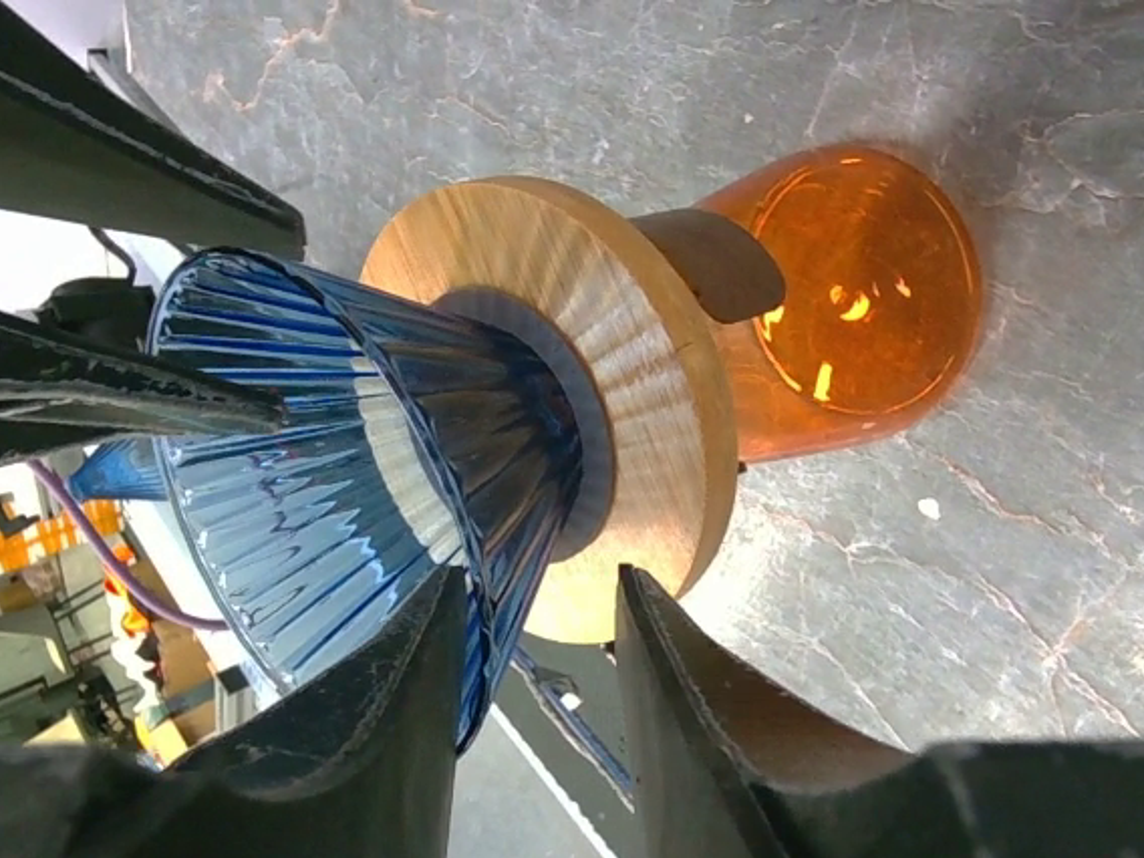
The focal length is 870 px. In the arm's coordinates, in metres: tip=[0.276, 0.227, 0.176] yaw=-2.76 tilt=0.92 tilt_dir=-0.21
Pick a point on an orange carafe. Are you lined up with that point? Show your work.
Orange carafe: at (861, 192)
Where the gripper would land if lowered vertically: (540, 588)
Error right in the picture ≈ -0.034 m (measured in the arm's xy plane; from this camera angle, the point appears right of the landing spot)
Error up in the picture ≈ 0.051 m
Picture right, in the arm's axes = (cos(yaw), sin(yaw)) = (cos(-2.76), sin(-2.76)) = (-0.928, -0.372)
Picture up, in the arm's axes = (-sin(yaw), cos(yaw)) = (0.372, -0.928)
Move = error right × picture right + error up × picture up = -0.034 × (-0.928, -0.372) + 0.051 × (0.372, -0.928) = (0.051, -0.035) m
Target = tip + move = (0.276, 0.227) + (0.051, -0.035) = (0.327, 0.192) m
Distance to move = √(0.051² + (-0.035)²) = 0.062 m
Lined up (within 0.02 m)? 0.062 ≥ 0.02, so no
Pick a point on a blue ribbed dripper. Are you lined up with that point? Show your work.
Blue ribbed dripper: at (327, 482)
Where the gripper would land if lowered vertically: (540, 588)
Error right in the picture ≈ -0.070 m
Error up in the picture ≈ -0.002 m
Picture right, in the arm's axes = (cos(yaw), sin(yaw)) = (cos(-2.76), sin(-2.76)) = (-0.928, -0.372)
Picture up, in the arm's axes = (-sin(yaw), cos(yaw)) = (0.372, -0.928)
Move = error right × picture right + error up × picture up = -0.070 × (-0.928, -0.372) + (-0.002) × (0.372, -0.928) = (0.064, 0.028) m
Target = tip + move = (0.276, 0.227) + (0.064, 0.028) = (0.340, 0.255) m
Distance to move = √(0.064² + 0.028²) = 0.070 m
Lined up (within 0.02 m)? 0.070 ≥ 0.02, so no
